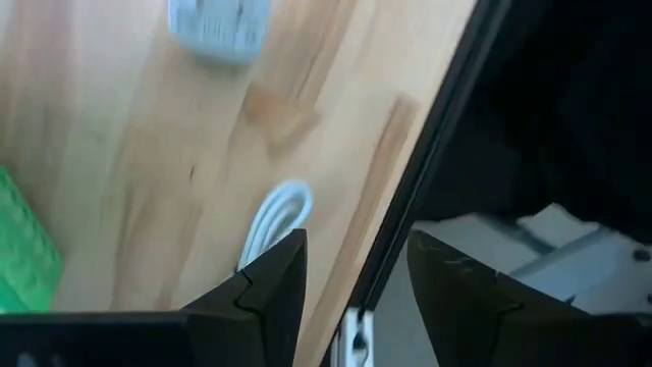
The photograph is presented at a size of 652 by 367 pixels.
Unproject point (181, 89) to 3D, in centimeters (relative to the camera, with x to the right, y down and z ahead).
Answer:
(-6.7, -4.4, 15.0)

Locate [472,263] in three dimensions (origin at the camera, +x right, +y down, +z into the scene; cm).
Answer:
(3.5, 1.9, 8.0)

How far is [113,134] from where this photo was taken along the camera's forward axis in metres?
0.146

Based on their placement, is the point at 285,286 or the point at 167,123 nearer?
the point at 285,286

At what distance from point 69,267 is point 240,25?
0.449 ft

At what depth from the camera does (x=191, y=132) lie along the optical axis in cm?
15.6

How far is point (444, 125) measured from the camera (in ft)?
0.649

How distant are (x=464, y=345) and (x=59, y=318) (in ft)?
0.235

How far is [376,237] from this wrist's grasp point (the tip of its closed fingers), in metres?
0.099

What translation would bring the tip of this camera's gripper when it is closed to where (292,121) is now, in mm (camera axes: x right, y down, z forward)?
(-29, -52, 60)

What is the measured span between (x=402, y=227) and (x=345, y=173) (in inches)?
2.07

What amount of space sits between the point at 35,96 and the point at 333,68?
0.130 m

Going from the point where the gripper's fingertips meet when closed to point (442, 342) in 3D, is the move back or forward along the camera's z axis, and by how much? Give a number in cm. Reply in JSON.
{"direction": "back", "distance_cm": 2.7}

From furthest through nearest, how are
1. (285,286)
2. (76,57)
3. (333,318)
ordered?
(333,318) → (76,57) → (285,286)

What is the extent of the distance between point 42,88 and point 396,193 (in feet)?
0.583

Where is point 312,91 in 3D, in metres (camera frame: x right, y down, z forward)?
(-0.008, -0.049, 0.169)

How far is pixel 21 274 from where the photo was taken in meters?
0.124

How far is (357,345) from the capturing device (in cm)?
21.4

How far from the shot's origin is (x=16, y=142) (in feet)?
0.446

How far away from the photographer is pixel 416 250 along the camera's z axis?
0.097 meters

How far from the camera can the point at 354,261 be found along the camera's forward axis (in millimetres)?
204

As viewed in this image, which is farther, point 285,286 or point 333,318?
point 333,318

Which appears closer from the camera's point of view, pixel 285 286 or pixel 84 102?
pixel 285 286

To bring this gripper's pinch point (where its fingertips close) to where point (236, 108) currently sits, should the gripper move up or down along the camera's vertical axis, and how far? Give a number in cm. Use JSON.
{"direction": "up", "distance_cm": 5.7}

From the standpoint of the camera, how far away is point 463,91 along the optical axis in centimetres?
19.4

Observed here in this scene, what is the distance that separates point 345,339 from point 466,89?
0.551 feet

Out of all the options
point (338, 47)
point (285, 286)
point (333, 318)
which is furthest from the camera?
point (333, 318)
